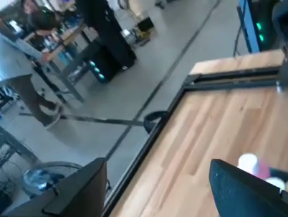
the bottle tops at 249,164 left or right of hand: Right.
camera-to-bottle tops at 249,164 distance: 34.3 cm.
